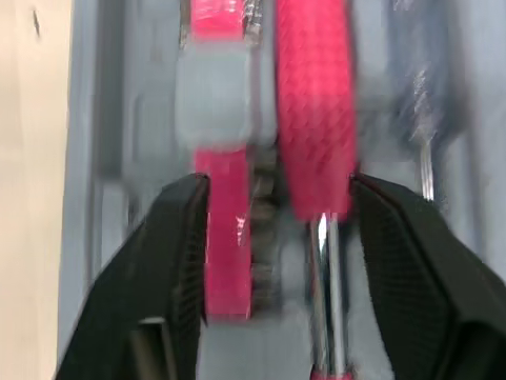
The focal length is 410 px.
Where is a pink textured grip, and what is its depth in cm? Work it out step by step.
Position in the image: (317, 119)
Edge pixels: (279, 56), (350, 53)
Span in the image = sqrt((350 - 279)**2 + (56 - 53)**2) = 71 px
Physical span ~ 2.0 cm
Depth = focal length * physical span / span in the image = 410 * 2.0 / 71 = 11.5 cm
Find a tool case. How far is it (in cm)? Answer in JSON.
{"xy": [504, 205], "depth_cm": 10.4}
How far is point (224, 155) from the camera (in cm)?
11.6
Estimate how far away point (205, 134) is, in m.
0.118
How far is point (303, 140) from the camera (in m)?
0.114
